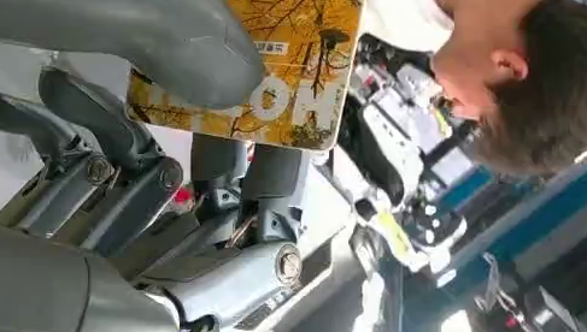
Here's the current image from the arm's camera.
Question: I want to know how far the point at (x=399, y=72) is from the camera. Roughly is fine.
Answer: 4.3 m

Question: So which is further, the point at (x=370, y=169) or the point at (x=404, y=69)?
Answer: The point at (x=404, y=69)

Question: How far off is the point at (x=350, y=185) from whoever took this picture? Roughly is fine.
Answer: 2.0 m

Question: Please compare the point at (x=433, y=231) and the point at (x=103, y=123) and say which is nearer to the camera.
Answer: The point at (x=103, y=123)

